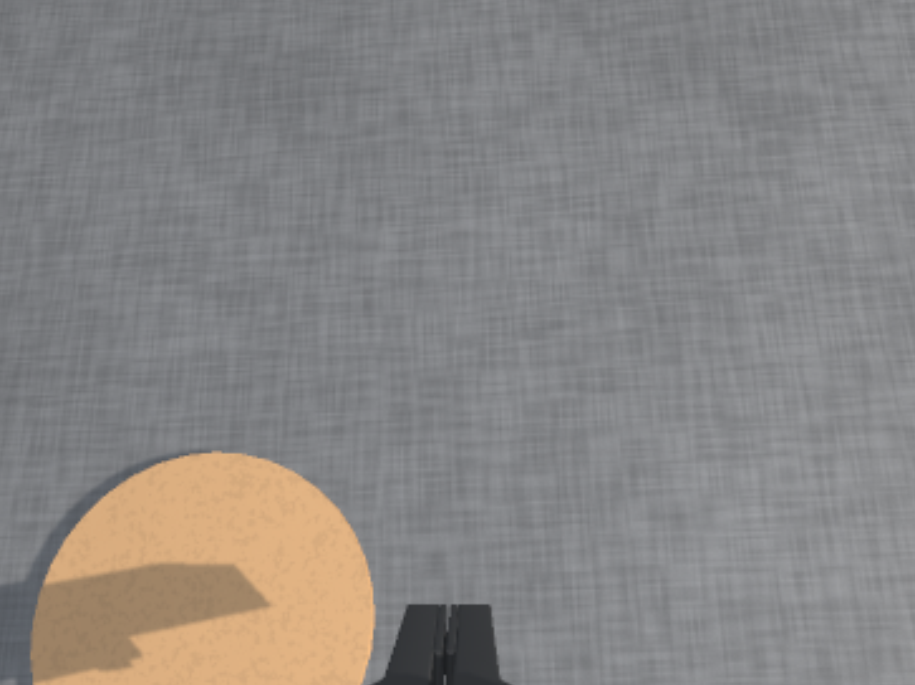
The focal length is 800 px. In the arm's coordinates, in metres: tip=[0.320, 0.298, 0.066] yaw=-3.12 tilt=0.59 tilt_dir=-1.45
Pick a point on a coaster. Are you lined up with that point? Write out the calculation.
Coaster: at (197, 628)
Going straight down, the gripper lands at: (466, 626)
Gap right in the image ≈ -0.073 m
Gap up in the image ≈ 0.000 m
Image right, in the arm's axes = (cos(yaw), sin(yaw)) = (cos(-3.12), sin(-3.12)) = (-1.000, -0.022)
Image up, in the arm's axes = (-sin(yaw), cos(yaw)) = (0.022, -1.000)
Move = gap right · image right + gap up · image up = -0.073 · (-1.000, -0.022) + 0.000 · (0.022, -1.000) = (0.073, 0.002) m
Target = tip + move = (0.320, 0.298) + (0.073, 0.002) = (0.393, 0.300) m
Distance to move = √(0.073² + 0.002²) = 0.073 m
Lined up (within 0.02 m)? 0.073 ≥ 0.02, so no
